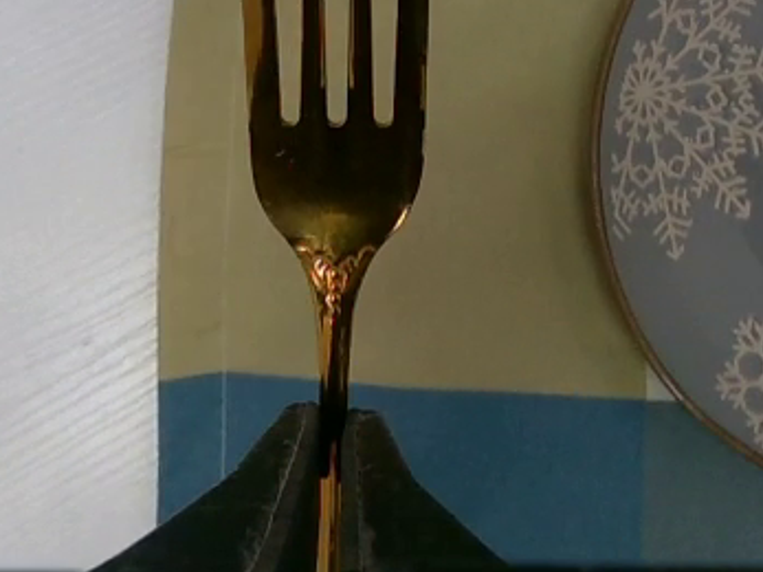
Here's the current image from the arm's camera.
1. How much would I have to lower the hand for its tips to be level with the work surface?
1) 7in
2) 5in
2
